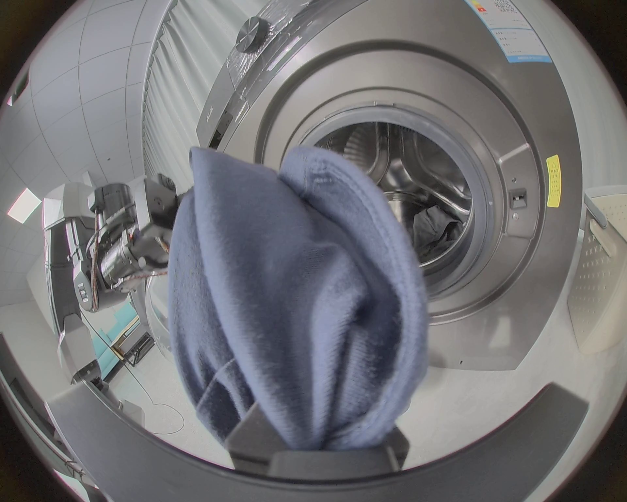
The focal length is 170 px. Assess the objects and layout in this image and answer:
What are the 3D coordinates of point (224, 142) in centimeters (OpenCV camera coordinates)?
(-18.3, -22.0, 28.5)

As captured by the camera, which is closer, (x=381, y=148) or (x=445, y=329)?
(x=445, y=329)

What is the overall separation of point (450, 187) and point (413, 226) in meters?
0.15

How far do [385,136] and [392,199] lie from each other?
0.595 ft

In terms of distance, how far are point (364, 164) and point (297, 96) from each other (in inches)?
12.57

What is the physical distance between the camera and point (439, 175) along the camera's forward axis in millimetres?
356

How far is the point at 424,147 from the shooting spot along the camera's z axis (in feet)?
1.12

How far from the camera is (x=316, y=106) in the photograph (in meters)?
0.17

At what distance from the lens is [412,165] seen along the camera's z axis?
1.226ft

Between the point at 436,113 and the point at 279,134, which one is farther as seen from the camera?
the point at 279,134

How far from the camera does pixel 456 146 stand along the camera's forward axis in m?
0.12

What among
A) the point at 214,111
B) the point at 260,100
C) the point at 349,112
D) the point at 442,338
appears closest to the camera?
the point at 349,112

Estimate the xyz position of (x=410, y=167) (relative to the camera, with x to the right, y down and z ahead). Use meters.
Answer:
(0.250, -0.216, 0.380)

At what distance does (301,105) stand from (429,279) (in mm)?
338

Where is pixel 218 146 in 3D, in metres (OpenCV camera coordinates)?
(-0.205, -0.224, 0.303)

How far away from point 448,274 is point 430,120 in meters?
0.22

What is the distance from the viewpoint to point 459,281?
0.21 metres

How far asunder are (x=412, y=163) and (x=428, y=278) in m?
0.30

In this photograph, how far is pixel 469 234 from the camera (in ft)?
0.68

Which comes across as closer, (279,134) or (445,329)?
(279,134)

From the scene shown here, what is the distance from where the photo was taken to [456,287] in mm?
214

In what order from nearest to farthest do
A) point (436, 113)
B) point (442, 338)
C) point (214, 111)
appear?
point (436, 113) → point (214, 111) → point (442, 338)

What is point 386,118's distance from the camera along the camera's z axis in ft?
0.47
